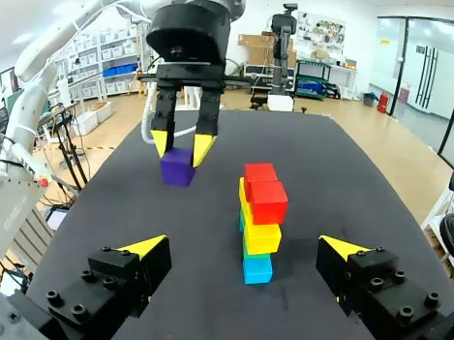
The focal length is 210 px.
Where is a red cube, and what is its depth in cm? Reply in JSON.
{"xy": [269, 200], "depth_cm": 17.9}
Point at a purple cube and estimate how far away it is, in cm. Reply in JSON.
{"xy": [177, 160], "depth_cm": 20.1}
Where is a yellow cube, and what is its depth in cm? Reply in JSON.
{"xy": [262, 237], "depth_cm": 18.2}
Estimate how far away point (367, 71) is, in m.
3.872
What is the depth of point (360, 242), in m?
0.271
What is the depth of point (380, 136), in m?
2.556
